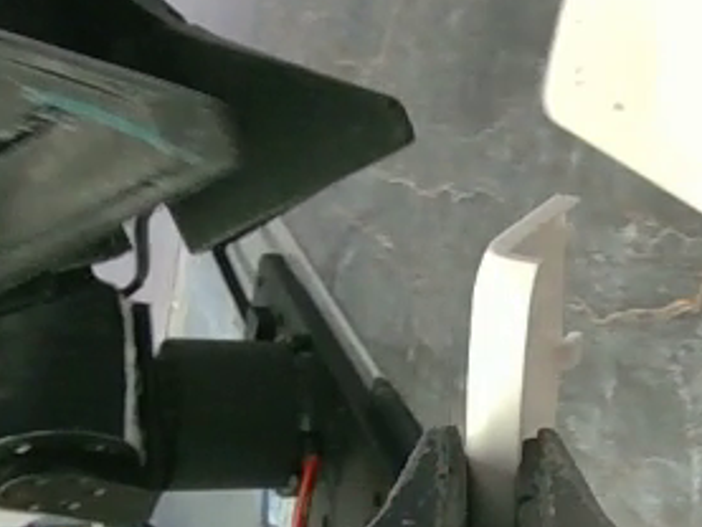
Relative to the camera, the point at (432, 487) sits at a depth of 117 millimeters.
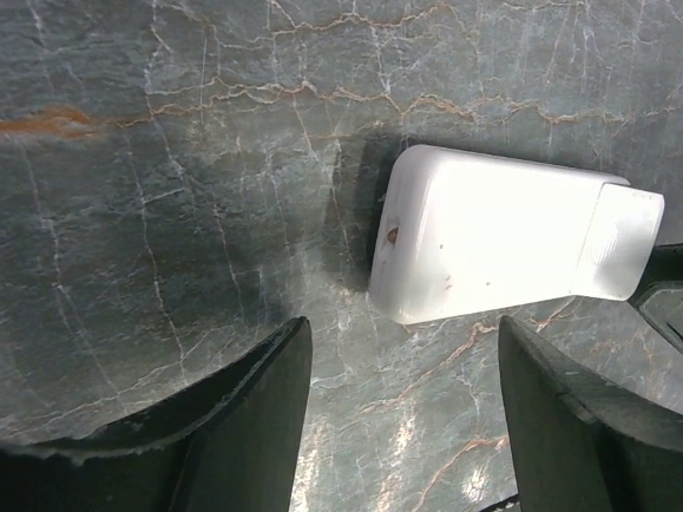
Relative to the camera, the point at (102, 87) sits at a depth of 112 millimeters.
